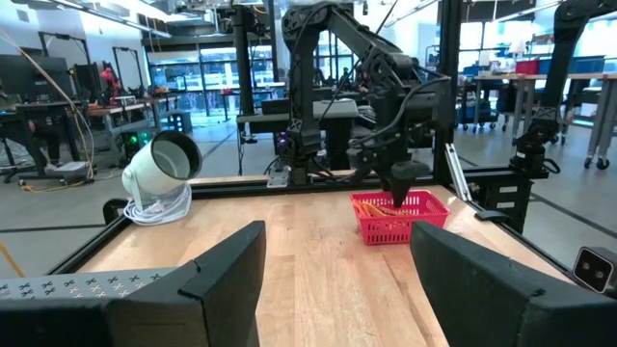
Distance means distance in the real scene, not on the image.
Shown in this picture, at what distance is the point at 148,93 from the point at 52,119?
4.288 ft

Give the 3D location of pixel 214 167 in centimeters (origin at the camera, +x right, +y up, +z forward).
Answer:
(-110.8, 11.9, 359.2)

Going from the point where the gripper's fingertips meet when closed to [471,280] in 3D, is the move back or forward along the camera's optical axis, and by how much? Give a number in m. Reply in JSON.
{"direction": "back", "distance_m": 0.037}

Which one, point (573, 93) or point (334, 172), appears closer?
point (334, 172)

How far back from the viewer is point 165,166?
69.2 cm

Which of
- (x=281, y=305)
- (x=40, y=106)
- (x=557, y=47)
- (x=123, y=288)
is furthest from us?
(x=40, y=106)

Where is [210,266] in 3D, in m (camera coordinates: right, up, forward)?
(-0.023, -0.020, 0.071)

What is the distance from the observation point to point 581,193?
283.8 cm

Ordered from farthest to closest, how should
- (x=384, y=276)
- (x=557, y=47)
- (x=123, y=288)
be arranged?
1. (x=557, y=47)
2. (x=384, y=276)
3. (x=123, y=288)

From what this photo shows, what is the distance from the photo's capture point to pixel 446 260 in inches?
3.26

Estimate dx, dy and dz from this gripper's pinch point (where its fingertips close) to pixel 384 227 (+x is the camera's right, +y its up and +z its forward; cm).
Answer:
(11.3, -6.5, 41.4)

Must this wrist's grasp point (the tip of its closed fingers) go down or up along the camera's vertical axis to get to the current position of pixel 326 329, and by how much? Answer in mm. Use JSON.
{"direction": "down", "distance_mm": 157}

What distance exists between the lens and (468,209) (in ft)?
2.148

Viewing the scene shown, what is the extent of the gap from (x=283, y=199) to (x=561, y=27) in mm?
734

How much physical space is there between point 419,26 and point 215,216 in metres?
4.769

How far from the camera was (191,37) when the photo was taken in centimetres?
488.9

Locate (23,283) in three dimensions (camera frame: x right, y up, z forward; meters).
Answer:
(-0.225, -0.083, 0.242)

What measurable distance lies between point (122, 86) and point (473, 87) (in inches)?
210.62

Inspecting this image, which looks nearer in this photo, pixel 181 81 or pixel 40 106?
pixel 40 106

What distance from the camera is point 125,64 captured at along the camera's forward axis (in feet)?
16.012

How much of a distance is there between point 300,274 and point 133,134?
5169mm

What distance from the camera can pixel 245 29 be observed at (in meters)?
1.184

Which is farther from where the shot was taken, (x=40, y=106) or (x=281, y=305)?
(x=40, y=106)

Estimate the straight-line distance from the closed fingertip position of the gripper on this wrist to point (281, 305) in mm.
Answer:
331

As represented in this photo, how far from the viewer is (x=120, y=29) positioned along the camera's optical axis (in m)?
4.940

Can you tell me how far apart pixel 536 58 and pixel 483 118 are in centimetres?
101.2

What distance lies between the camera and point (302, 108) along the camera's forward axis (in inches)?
28.56
